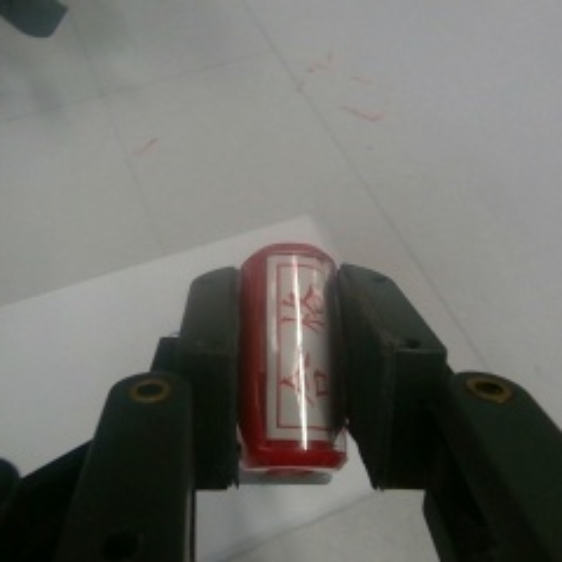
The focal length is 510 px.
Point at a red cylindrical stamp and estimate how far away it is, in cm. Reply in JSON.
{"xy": [289, 382], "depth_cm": 8.6}
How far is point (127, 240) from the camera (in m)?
0.206
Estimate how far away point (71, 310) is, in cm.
18.9
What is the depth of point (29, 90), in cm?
24.6
